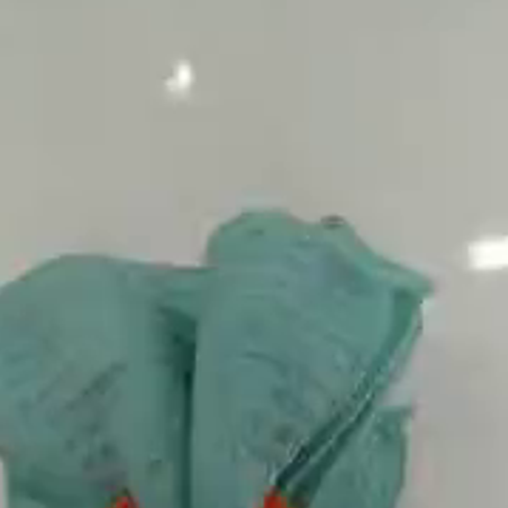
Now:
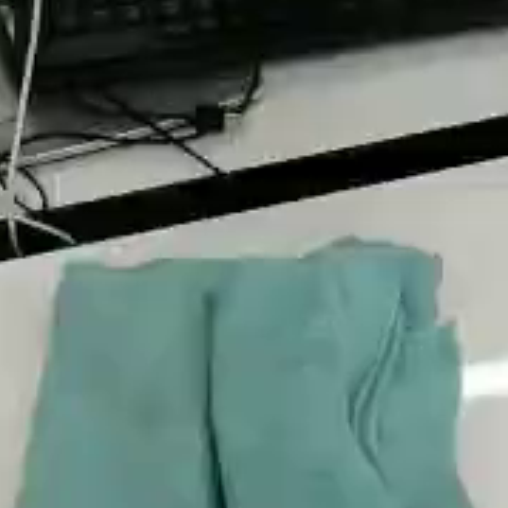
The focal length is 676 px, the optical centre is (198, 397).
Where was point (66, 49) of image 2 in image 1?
out of view
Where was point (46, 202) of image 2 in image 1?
out of view
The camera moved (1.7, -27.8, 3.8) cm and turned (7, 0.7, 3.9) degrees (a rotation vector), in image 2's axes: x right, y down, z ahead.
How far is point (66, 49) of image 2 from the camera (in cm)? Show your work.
Same point in image 1: out of view, so can't triangulate
Depth ≈ 40.7 cm
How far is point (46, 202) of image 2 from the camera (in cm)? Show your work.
Same point in image 1: out of view, so can't triangulate
Depth ≈ 40.8 cm
